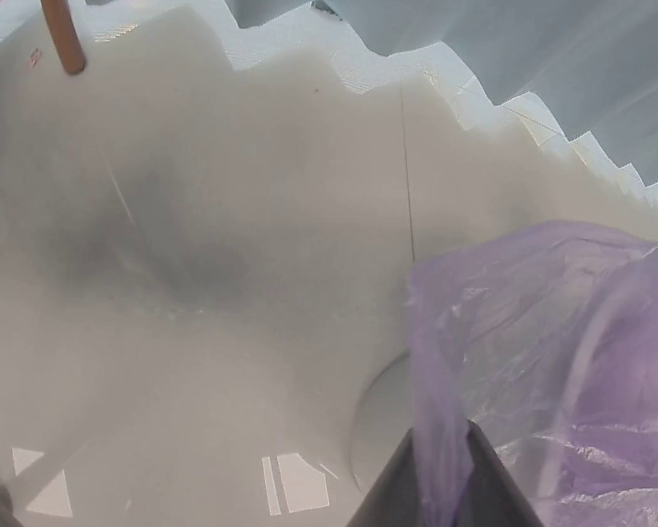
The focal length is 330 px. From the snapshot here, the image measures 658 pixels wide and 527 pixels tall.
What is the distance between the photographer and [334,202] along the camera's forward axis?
35.4cm

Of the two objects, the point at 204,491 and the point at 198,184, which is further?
the point at 198,184

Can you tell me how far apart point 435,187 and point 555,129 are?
408mm

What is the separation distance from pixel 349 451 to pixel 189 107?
0.382 m

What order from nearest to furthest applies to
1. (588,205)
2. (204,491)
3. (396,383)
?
(204,491) → (396,383) → (588,205)

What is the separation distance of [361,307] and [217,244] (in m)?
0.150

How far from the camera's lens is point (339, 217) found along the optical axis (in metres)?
0.351

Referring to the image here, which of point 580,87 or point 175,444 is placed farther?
point 580,87

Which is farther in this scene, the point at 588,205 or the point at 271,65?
the point at 588,205

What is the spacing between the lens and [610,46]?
33.6cm

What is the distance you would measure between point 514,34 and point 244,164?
40.7cm

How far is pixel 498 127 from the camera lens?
48.1 centimetres

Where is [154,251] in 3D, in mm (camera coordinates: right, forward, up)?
(-158, 292, 10)

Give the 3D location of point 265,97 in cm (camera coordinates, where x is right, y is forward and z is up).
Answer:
(-8.2, 36.8, 19.0)

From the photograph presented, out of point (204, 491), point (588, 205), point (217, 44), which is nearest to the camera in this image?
point (204, 491)

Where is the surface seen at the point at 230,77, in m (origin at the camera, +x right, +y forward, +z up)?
(-0.127, 0.363, 0.214)

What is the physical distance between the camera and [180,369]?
10.66 inches

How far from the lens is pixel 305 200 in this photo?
0.346m

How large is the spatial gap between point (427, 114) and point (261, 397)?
41.9 cm

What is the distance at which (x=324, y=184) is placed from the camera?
1.173 ft

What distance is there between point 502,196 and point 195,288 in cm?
42.0

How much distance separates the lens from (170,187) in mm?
312

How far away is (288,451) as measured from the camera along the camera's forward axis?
0.893 feet
